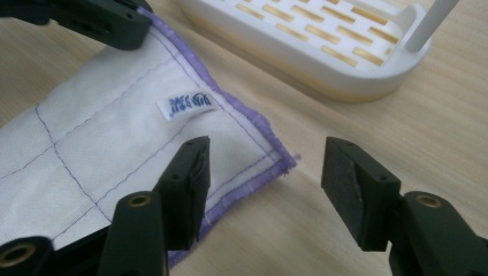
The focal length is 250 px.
What's the real length of the small blue-printed label, longest dimension?
=> 0.027 m
